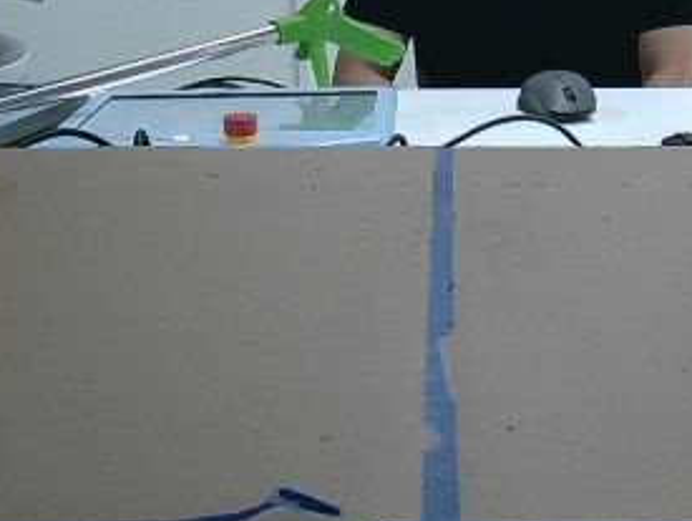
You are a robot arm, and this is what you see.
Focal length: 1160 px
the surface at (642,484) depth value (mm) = 309
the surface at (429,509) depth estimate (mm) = 302
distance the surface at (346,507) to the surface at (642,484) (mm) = 82
